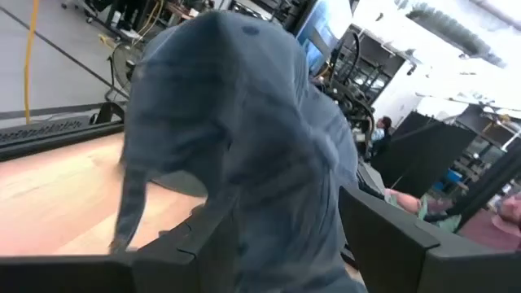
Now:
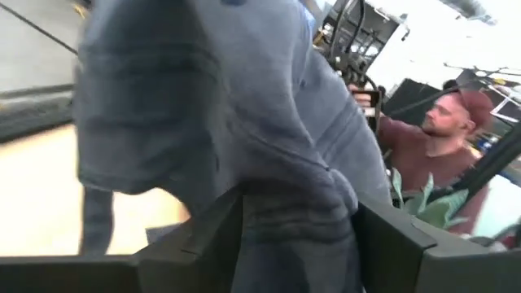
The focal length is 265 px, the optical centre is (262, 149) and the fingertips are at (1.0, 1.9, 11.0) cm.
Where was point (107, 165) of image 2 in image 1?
[148, 149]
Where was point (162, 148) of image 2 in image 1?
[189, 139]
